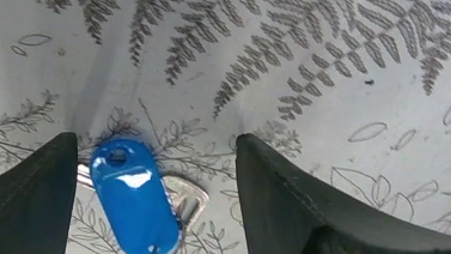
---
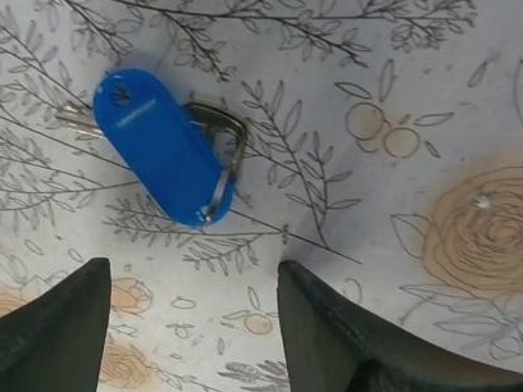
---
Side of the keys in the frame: left.
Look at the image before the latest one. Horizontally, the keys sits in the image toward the left.
